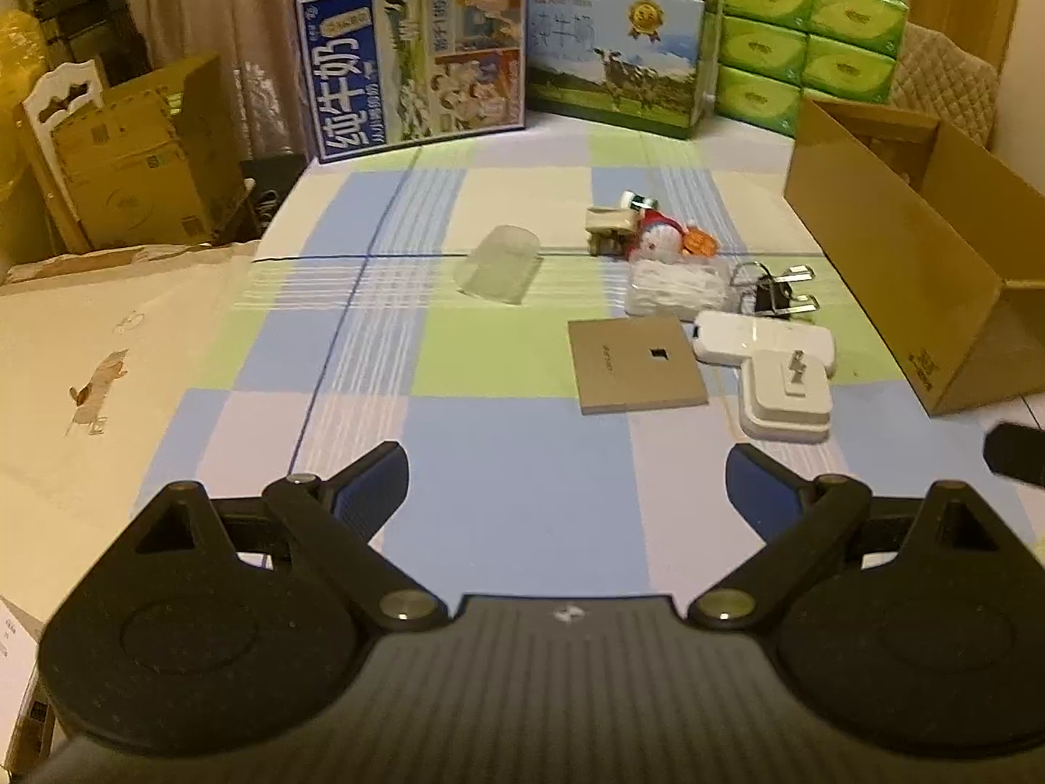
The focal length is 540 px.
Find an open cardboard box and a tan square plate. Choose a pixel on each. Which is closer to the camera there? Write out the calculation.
Open cardboard box: pixel (937, 262), depth ≈ 33.7 cm
Tan square plate: pixel (636, 364), depth ≈ 38.7 cm
Comparison: 33.7 < 38.7
Closer: open cardboard box
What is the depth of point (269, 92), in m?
1.506
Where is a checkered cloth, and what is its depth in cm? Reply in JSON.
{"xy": [510, 496], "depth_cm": 31.3}
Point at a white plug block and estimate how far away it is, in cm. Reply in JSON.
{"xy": [788, 395], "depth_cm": 33.9}
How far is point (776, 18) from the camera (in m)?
0.641
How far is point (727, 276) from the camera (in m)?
0.442
